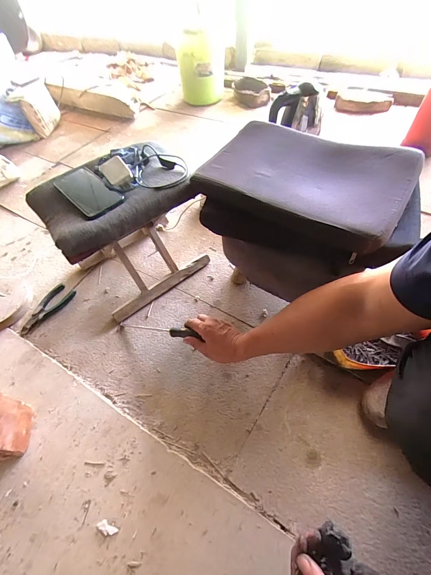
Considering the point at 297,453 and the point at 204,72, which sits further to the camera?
the point at 204,72

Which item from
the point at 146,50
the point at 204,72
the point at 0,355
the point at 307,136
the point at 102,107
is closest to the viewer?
the point at 307,136

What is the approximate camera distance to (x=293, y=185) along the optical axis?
1.523 ft

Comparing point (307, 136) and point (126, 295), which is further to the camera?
point (126, 295)

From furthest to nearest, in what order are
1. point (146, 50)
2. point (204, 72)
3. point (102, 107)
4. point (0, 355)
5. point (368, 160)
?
point (146, 50)
point (102, 107)
point (204, 72)
point (0, 355)
point (368, 160)

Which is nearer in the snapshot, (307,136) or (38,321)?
(307,136)

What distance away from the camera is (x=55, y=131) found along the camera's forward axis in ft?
4.300

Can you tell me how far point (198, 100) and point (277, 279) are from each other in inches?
58.45

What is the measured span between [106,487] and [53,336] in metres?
0.365

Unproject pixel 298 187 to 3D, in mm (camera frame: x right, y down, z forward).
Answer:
(144, -172, 464)

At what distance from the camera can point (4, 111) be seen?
3.925 feet

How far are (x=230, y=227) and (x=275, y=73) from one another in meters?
1.162

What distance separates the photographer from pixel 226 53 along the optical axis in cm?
141.7

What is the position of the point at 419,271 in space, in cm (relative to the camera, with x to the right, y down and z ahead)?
(19.5, -1.5, 25.8)

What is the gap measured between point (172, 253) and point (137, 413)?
0.434m

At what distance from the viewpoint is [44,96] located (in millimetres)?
1194

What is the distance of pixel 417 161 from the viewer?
441 mm

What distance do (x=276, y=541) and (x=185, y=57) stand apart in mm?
1651

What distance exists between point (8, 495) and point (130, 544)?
0.239m

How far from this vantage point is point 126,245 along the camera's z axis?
2.693 feet

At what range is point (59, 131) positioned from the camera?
4.298ft

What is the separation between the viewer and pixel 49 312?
70.0cm

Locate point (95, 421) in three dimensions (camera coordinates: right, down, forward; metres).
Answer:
(-0.239, 0.268, 0.537)
